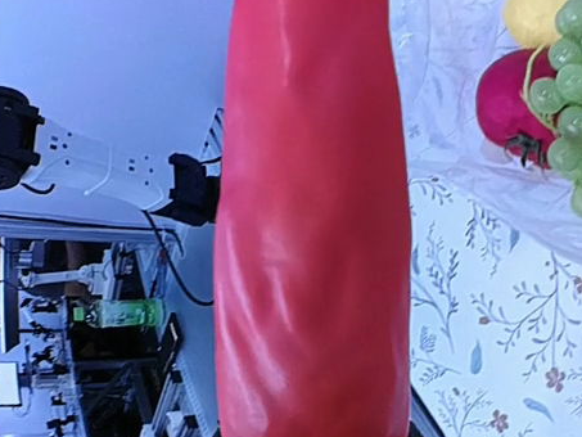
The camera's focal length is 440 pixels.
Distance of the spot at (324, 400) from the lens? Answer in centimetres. Roughly 6.3 cm from the viewpoint.
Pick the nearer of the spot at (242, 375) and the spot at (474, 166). The spot at (242, 375) is nearer the lens.
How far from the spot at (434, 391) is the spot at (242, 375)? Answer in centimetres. Looks like 34.9 cm.
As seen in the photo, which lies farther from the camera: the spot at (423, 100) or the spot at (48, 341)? The spot at (48, 341) lies farther out.
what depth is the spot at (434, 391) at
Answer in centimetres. About 35.9 cm from the camera.
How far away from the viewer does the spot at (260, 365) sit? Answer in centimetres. 6.4 cm.
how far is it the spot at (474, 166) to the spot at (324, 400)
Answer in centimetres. They're about 32.4 cm apart.
